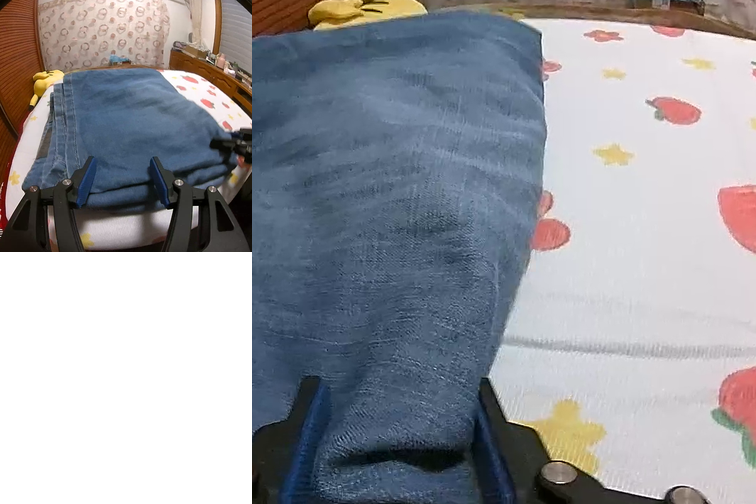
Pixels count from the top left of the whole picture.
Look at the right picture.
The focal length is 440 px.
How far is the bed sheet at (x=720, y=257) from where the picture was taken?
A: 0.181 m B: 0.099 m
A
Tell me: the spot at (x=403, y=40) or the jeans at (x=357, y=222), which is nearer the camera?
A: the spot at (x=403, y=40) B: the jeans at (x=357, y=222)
B
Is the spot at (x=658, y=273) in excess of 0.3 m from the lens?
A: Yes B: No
B
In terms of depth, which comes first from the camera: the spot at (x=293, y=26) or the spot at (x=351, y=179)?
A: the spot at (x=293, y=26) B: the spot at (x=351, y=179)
B
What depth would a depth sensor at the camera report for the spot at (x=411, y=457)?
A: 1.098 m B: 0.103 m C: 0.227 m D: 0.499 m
B
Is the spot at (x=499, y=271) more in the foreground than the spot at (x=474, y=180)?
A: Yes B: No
A
